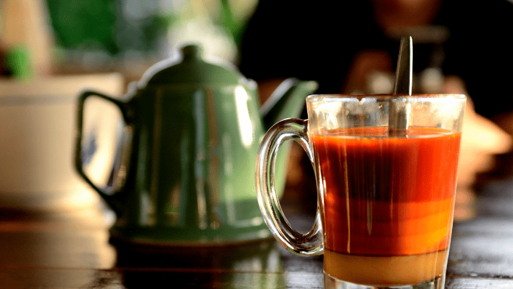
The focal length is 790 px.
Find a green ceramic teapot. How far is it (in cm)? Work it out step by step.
Location: (183, 151)
Edges: (98, 191), (315, 89)
Apparent size = √((315 - 98)² + (191 - 89)²) = 240 px
Physical size ≈ 17.0 cm
Distance = focal length × physical size / apparent size = 790 × 17.0 / 240 = 56.0 cm
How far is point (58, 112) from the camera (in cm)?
67.9
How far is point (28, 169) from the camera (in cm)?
67.2
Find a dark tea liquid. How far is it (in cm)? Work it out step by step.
Location: (387, 202)
Edges: (383, 283), (385, 128)
Apparent size = √((385 - 383)² + (283 - 128)²) = 155 px
Physical size ≈ 8.1 cm
Distance = focal length × physical size / apparent size = 790 × 8.1 / 155 = 41.3 cm
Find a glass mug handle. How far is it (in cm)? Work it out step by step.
Location: (270, 189)
Edges: (275, 124), (295, 253)
Apparent size = √((295 - 275)² + (253 - 124)²) = 131 px
Physical size ≈ 7.5 cm
Distance = focal length × physical size / apparent size = 790 × 7.5 / 131 = 45.2 cm
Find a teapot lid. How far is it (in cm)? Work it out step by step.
Location: (191, 70)
Edges: (145, 72), (237, 70)
Apparent size = √((237 - 145)² + (72 - 70)²) = 92 px
Physical size ≈ 6.7 cm
Distance = focal length × physical size / apparent size = 790 × 6.7 / 92 = 57.5 cm
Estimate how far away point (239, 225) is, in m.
0.55
